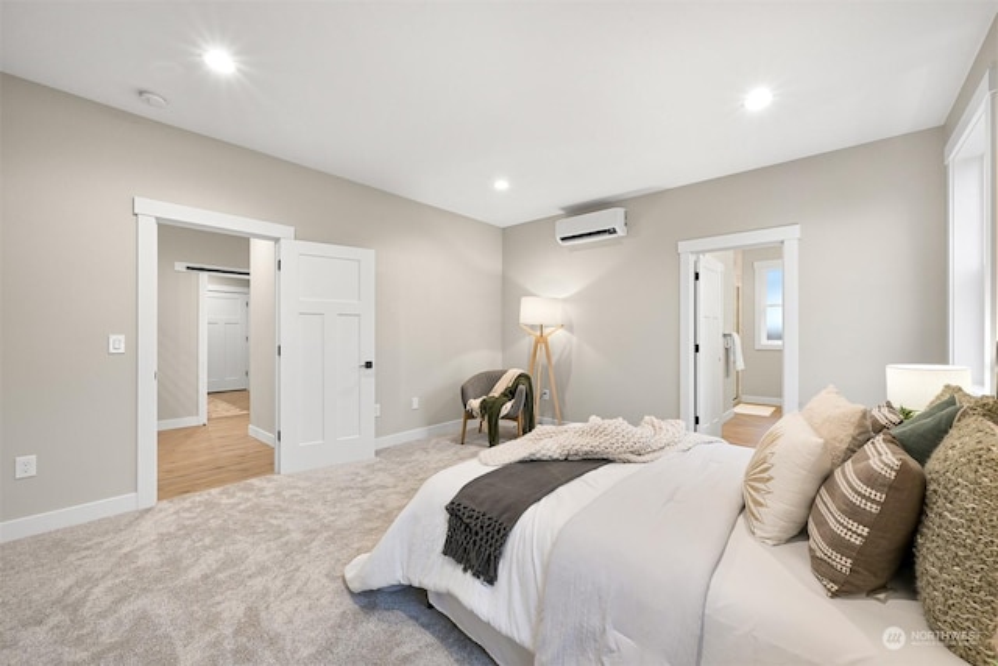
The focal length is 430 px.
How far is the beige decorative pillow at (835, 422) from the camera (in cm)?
136.7
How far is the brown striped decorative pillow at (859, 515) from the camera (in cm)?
97.9
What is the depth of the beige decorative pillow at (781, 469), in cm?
124.6
